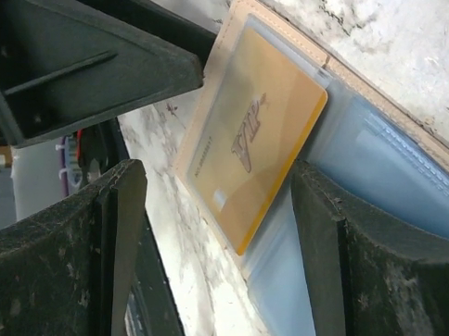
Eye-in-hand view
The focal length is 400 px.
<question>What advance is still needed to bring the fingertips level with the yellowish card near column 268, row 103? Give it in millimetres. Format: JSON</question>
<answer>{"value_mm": 28}</answer>
